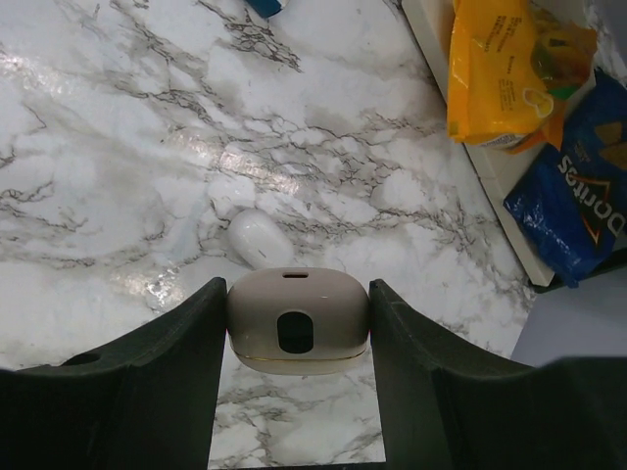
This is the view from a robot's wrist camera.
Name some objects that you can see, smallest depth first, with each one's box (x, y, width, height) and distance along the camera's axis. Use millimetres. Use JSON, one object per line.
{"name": "white computer mouse", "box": [227, 210, 67, 59], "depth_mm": 312}
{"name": "yellow snack bag", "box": [448, 0, 149, 153], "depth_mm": 346}
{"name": "white tray", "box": [402, 0, 193, 287], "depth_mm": 350}
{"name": "blue Doritos bag", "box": [505, 71, 122, 216], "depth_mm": 503}

